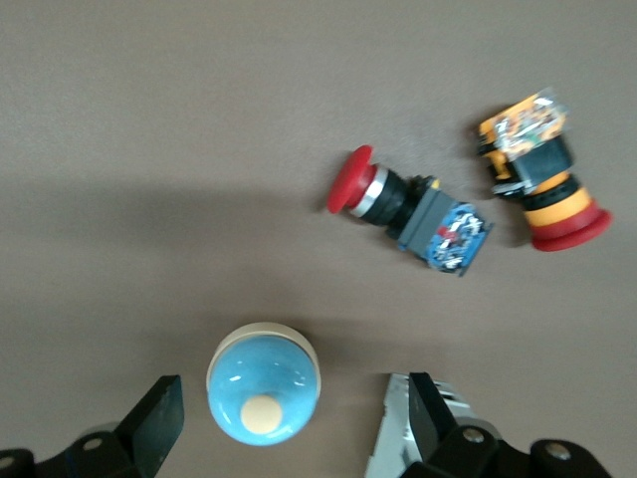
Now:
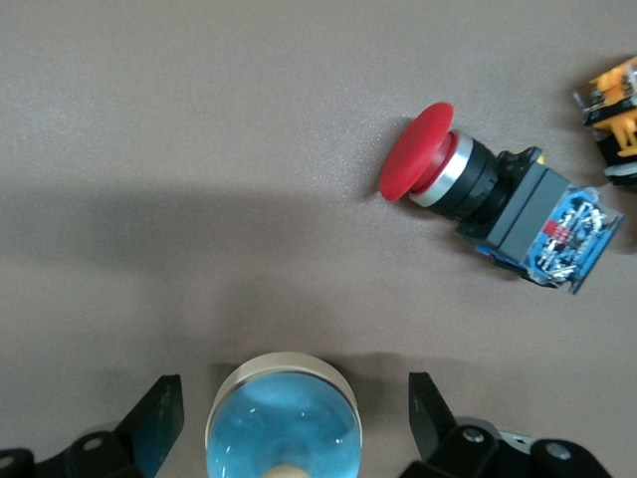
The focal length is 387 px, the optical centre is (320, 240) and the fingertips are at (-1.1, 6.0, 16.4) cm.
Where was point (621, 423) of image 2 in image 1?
[513, 372]
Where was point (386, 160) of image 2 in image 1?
[333, 183]
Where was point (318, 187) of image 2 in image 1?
[285, 202]
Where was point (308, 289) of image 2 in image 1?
[280, 275]
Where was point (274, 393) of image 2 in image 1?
[255, 350]
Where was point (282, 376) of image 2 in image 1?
[261, 339]
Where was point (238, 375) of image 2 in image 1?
[230, 338]
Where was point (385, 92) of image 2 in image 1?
[332, 132]
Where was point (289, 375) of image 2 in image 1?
[266, 338]
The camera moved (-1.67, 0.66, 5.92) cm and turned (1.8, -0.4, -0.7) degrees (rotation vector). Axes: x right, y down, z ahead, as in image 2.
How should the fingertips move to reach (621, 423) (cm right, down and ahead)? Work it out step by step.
Same point in image 1: (513, 372)
Lens distortion: small
Corrected for the turn = (513, 372) rotated by (-1.8, 0.4, 0.7) degrees = (517, 389)
Parallax in x = 517 - 621 = -104 px
Pixels from centre = 517 - 320 = 197 px
Depth = (focal length * move right - pixels from centre * move ahead) / parallax = (387 * (-1.67) - 197 * 5.92) / (-104) = (-646.29 - 1166.24) / (-104) = -1812.53 / (-104) = 17.4 cm
Right of the camera: about 13.7 cm
Down from the camera: about 8.4 cm
From the fingertips = (right, down, depth) - fingertips = (13.7, 8.4, 17.4) - (-1.1, 6.0, 16.4) = (14.8, 2.4, 1.0) cm
Would closing now pinch that exact spot? no
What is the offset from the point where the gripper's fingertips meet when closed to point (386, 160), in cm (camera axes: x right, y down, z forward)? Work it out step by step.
Same point in image 1: (333, 183)
Lens distortion: small
Corrected for the turn = (333, 183) rotated by (-1.8, 0.4, 0.7) degrees = (336, 196)
Parallax in x = 336 - 386 = -50 px
Pixels from centre = 336 - 320 = 16 px
Depth = (focal length * move right - pixels from centre * move ahead) / parallax = (387 * (-1.67) - 16 * 5.92) / (-50) = (-646.29 - 94.72) / (-50) = -741.01 / (-50) = 14.8 cm
Right of the camera = (x - centre x) * depth / focal length = (386 - 320) * 14.8 / 387 = 2.5 cm
Down from the camera = (y - centre y) * depth / focal length = (160 - 240) * 14.8 / 387 = -3.1 cm
From the fingertips = (right, down, depth) - fingertips = (2.5, -3.1, 14.8) - (-1.1, 6.0, 16.4) = (3.6, -9.1, -1.6) cm
Would closing now pinch that exact spot? no
